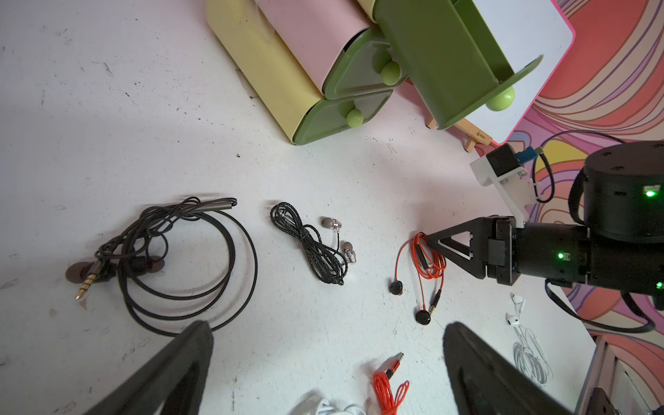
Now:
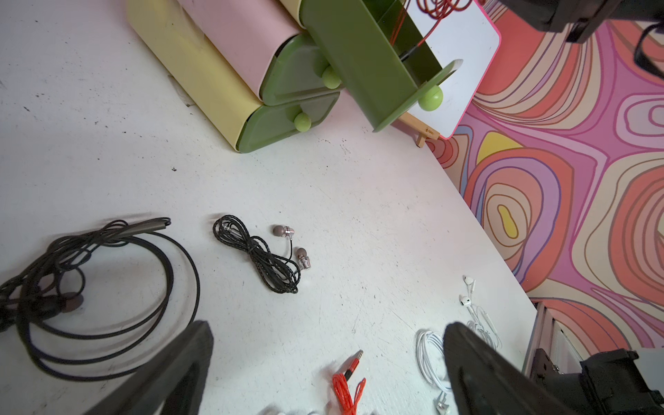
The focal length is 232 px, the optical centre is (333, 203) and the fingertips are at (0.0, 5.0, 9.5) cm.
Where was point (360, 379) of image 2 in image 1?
[402, 381]
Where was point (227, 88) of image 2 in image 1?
[290, 81]
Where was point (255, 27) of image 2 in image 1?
[326, 22]
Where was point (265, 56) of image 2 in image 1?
[333, 50]
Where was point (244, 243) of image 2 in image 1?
[297, 231]
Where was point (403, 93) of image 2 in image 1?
[480, 88]
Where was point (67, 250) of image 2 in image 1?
[155, 218]
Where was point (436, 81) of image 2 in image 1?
[518, 77]
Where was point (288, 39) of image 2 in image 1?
[358, 34]
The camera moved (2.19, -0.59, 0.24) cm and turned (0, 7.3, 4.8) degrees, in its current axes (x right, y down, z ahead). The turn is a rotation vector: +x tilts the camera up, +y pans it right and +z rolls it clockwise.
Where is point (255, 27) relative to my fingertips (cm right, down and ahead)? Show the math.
In image 1: (326, 22)
Lens distortion: small
With the camera's turn undone = (326, 22) rotated by (0, -7.3, -4.8) degrees = (281, 22)
Parallax in x = 281 - 255 = 26 px
Pixels from centre = 281 - 333 = -52 px
Depth = (focal length * move right - pixels from centre * move ahead) / parallax = (232 * 2.19 - (-52) * 0.24) / 26 = (508.08 - (-12.48)) / 26 = 520.56 / 26 = 20.0 cm
Right of the camera ≈ -6.7 cm
Down from the camera ≈ -14.2 cm
From the fingertips = (right, down, depth) - fingertips = (-6.7, -14.2, 20.0) - (0.0, 5.0, 9.5) = (-6.7, -19.2, 10.5) cm
Between the fingers? no
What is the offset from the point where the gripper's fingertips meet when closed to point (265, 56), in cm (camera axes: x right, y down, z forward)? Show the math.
In image 1: (333, 50)
Lens distortion: small
With the camera's turn undone = (333, 50) rotated by (0, -7.3, -4.8) degrees = (290, 50)
Parallax in x = 290 - 265 = 25 px
Pixels from centre = 290 - 333 = -43 px
Depth = (focal length * move right - pixels from centre * move ahead) / parallax = (232 * 2.19 - (-43) * 0.24) / 25 = (508.08 - (-10.32)) / 25 = 518.4 / 25 = 20.7 cm
Right of the camera ≈ -6.0 cm
Down from the camera ≈ -12.3 cm
From the fingertips = (right, down, depth) - fingertips = (-6.0, -12.3, 20.7) - (0.0, 5.0, 9.5) = (-6.0, -17.3, 11.2) cm
Between the fingers? no
